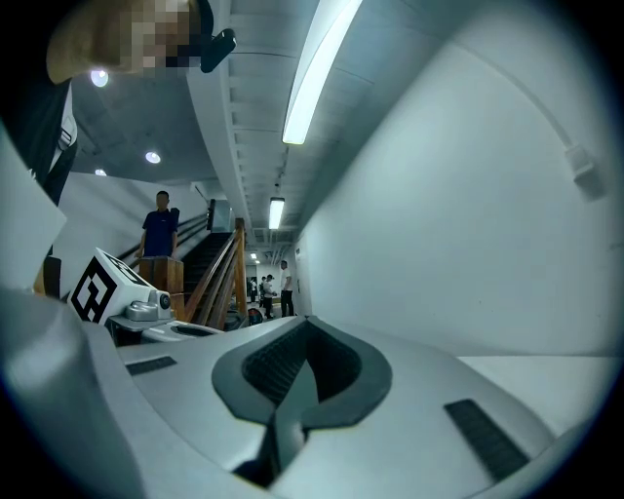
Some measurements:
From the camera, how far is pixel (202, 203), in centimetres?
393.4 cm
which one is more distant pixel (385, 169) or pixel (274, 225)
pixel (274, 225)
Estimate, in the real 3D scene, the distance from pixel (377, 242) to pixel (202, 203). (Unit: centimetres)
510.3 cm
